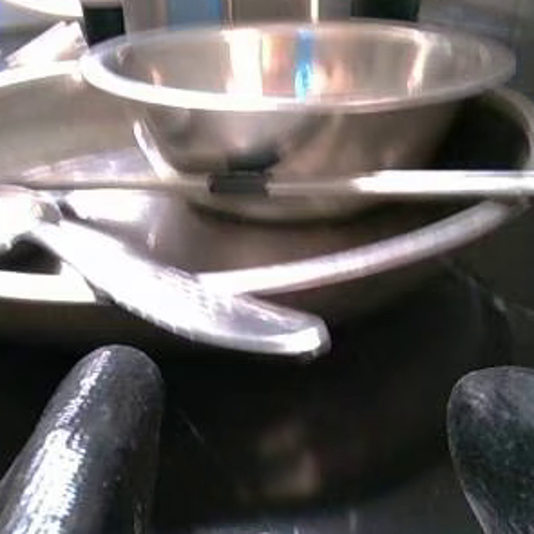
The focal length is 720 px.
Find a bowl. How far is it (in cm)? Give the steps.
Pixel: (319, 123)
Edge pixels: (128, 104), (476, 95)
Span in pixels = sqrt((476 - 128)^2 + (104 - 95)^2) = 348 px
True span ≈ 9.1 cm
Depth = focal length * true span / span in pixels = 720 * 9.1 / 348 = 18.8 cm
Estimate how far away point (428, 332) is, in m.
0.173
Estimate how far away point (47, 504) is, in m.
0.064
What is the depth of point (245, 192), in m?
0.199
